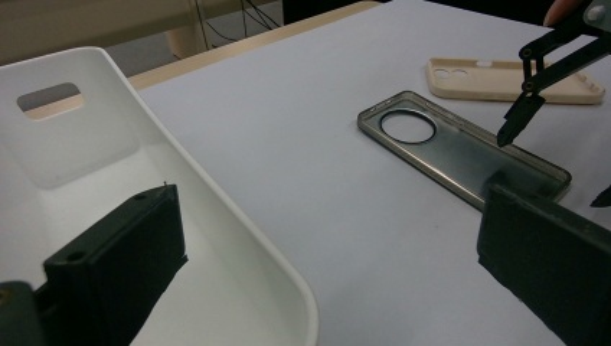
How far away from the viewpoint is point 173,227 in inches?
3.34

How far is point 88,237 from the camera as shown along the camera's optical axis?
64 millimetres

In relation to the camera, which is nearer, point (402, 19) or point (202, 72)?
point (202, 72)

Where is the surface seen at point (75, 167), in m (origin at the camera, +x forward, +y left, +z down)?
(0.267, 0.198, -0.005)

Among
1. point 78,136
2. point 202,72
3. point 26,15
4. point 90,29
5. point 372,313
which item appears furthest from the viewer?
point 90,29

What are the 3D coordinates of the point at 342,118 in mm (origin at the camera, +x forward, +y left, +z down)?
(325, -38, -56)

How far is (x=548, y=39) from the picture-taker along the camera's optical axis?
19.9 cm

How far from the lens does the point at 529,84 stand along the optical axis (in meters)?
0.22

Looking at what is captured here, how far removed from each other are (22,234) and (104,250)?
0.24 m

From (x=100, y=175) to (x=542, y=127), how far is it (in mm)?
413

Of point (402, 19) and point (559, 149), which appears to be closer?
point (559, 149)

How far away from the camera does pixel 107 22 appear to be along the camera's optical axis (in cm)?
136.9

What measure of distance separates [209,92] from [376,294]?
29.7 cm

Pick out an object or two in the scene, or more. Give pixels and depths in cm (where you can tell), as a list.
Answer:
- beige case (505,78): 36.5 cm
- clear case (461,147)
- bin (87,144): 26.4 cm

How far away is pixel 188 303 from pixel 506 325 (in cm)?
18.4

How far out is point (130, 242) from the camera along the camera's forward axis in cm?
6.7

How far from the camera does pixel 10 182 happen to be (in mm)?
239

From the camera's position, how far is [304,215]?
0.771 ft
